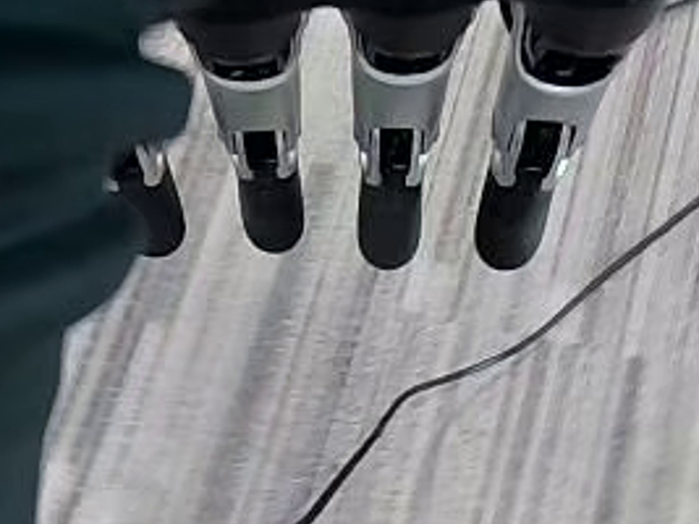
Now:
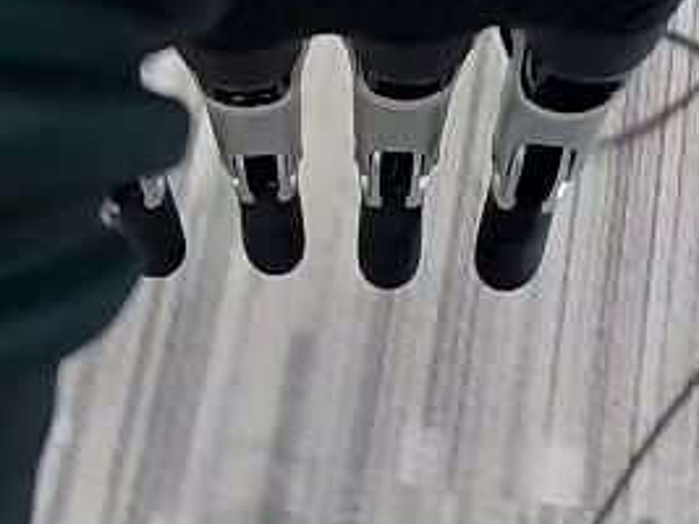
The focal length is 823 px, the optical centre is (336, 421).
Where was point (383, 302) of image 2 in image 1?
hidden
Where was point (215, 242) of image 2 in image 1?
hidden
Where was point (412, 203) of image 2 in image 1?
on the gripper
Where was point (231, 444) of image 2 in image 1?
[238, 255]
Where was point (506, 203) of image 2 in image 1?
on the gripper
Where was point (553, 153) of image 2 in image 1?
on the gripper
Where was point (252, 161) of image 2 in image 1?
on the gripper
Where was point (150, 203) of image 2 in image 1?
on the gripper
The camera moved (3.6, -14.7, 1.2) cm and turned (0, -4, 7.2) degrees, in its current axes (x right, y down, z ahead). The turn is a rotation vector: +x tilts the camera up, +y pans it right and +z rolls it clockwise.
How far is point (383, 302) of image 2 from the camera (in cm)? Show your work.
In image 1: hidden, so can't triangulate
Depth by eye ≈ 67.4 cm
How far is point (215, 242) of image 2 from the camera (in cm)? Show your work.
In image 1: hidden, so can't triangulate
Depth by eye ≈ 72.0 cm
